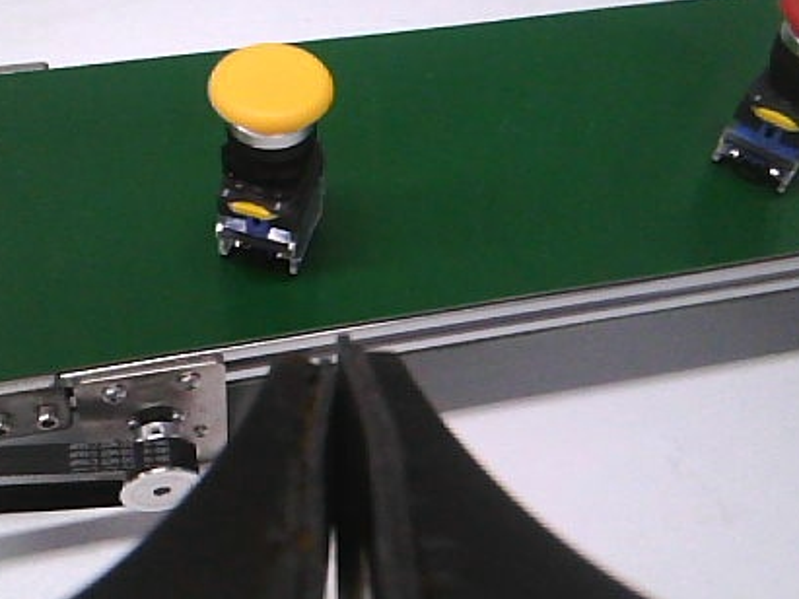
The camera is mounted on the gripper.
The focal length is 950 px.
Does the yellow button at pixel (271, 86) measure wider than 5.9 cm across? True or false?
false
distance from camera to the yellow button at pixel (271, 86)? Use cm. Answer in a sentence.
Its depth is about 28.7 cm.
